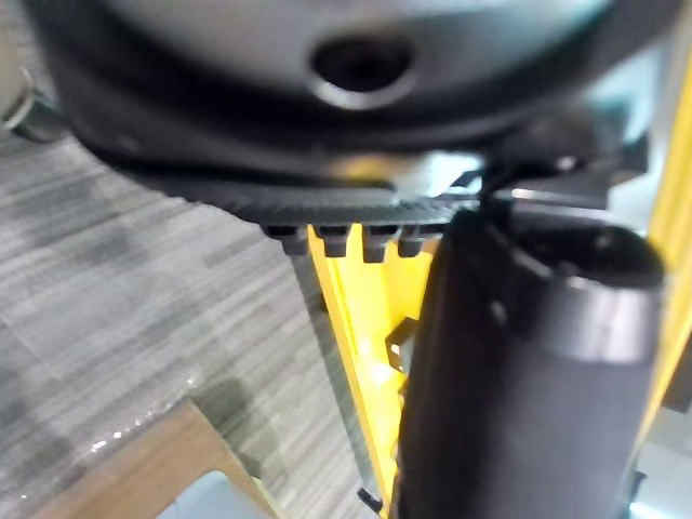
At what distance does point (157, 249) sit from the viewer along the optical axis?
647 mm

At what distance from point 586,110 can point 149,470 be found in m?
0.83

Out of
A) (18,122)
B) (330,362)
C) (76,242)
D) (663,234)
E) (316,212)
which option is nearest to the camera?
(316,212)

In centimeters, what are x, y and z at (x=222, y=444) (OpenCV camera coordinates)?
(-27.2, 33.2, 63.7)

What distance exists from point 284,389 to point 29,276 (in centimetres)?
69.8

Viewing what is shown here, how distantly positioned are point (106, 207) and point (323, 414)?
985 mm

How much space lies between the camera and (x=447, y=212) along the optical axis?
0.08 meters

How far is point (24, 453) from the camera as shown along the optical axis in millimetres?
567

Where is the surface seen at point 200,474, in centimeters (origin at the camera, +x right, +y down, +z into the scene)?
(-29.6, 36.6, 59.7)

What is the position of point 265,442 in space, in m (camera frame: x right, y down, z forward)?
(-0.304, 0.534, 1.037)

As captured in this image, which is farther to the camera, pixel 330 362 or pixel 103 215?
pixel 330 362

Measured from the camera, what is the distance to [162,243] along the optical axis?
25.65 inches

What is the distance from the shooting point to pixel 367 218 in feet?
0.26

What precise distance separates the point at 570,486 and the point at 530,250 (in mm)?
36

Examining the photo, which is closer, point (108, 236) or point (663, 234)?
point (663, 234)

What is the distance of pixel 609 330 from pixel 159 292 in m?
0.78

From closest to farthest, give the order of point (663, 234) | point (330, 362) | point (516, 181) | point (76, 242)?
point (516, 181), point (663, 234), point (76, 242), point (330, 362)

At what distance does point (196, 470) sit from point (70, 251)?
1.488 feet

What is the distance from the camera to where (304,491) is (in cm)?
127.8

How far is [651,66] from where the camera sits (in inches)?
1.54

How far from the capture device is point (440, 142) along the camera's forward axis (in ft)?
0.16

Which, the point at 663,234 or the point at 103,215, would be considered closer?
the point at 663,234

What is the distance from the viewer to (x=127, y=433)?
68.9 centimetres
